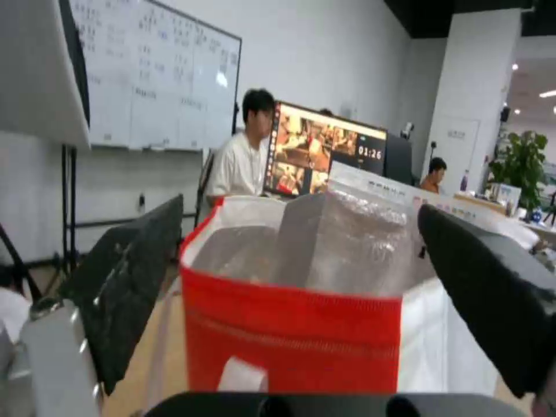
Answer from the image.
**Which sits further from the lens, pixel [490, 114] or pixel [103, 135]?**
pixel [490, 114]

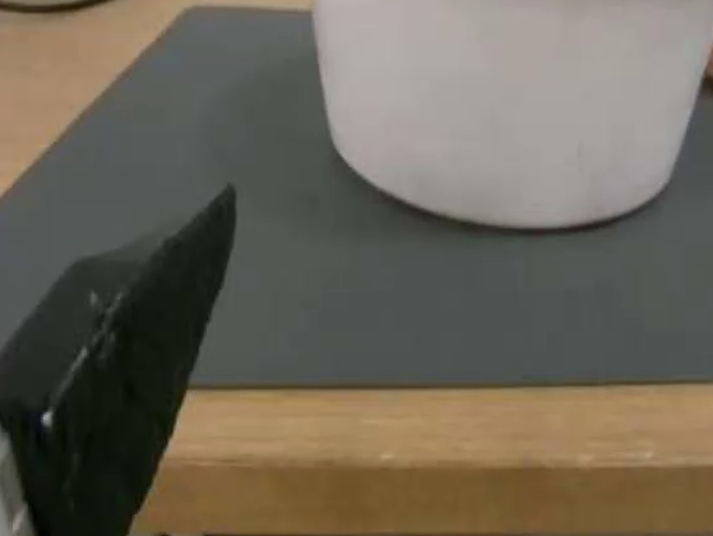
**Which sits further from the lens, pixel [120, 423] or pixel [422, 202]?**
pixel [422, 202]

